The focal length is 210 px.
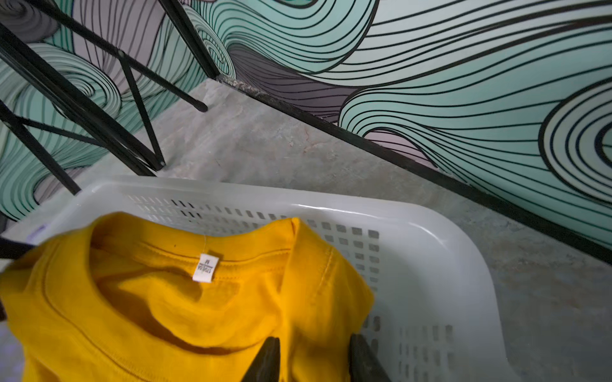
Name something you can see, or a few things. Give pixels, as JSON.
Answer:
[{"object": "basket", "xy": [431, 252]}]

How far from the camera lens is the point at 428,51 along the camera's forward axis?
20.9cm

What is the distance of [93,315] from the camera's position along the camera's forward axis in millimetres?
144

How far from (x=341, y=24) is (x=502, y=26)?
6.12 inches

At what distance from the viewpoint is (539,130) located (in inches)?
7.52

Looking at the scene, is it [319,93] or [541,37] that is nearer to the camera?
[541,37]

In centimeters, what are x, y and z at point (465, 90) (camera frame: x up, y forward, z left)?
(9.0, 21.0, -15.2)

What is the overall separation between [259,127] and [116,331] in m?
0.340

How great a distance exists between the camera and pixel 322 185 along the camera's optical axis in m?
0.320

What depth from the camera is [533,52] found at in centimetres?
16.2

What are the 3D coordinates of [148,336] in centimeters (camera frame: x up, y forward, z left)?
(-9.2, 14.3, 10.8)

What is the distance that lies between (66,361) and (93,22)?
53.7cm

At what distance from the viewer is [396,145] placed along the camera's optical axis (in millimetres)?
313

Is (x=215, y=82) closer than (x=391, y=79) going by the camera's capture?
No

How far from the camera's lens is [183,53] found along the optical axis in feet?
1.651

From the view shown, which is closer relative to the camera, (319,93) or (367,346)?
(367,346)

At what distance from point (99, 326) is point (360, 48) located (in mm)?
333

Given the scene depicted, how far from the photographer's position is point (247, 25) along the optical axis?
1.198 ft
